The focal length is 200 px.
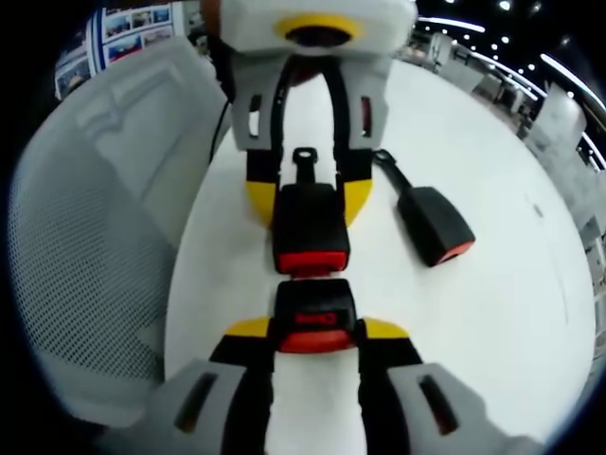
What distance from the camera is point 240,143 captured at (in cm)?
10.8

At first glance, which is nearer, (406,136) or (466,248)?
(466,248)

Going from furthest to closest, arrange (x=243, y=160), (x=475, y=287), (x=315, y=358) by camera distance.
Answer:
1. (x=243, y=160)
2. (x=475, y=287)
3. (x=315, y=358)

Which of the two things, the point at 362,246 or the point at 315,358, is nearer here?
the point at 315,358

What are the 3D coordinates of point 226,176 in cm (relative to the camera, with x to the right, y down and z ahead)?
(-8.9, -6.0, 19.9)

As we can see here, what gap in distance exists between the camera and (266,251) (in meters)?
0.15

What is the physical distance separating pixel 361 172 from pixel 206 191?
0.15 m

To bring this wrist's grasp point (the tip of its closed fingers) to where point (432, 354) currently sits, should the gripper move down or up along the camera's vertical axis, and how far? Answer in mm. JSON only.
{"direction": "down", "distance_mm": 30}

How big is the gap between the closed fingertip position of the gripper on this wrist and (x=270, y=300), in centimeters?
3.5

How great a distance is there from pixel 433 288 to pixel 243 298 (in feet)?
0.49

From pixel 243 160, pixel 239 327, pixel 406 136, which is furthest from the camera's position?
pixel 406 136

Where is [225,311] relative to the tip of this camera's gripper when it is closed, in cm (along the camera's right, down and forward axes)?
(-6.3, -0.5, 0.2)

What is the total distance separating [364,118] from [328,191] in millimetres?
65

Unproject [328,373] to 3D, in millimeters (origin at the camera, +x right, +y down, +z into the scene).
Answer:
(12, 92, 107)

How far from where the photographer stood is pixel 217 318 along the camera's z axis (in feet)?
0.41

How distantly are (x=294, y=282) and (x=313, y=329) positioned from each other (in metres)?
0.03

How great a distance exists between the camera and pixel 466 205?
193 millimetres

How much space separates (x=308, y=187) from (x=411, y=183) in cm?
12.8

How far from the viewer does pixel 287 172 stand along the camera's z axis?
0.664 feet

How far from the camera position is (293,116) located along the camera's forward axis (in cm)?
27.8

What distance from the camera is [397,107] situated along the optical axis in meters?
0.34

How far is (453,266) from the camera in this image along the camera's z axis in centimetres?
14.9

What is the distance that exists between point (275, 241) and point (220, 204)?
0.09 metres

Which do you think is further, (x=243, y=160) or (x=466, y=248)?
(x=243, y=160)

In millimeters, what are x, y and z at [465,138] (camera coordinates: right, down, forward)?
(347, -208, 307)

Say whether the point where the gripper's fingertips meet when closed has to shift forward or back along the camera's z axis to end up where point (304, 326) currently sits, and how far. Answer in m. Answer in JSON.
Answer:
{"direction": "back", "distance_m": 0.023}

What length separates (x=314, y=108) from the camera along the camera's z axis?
0.979 feet
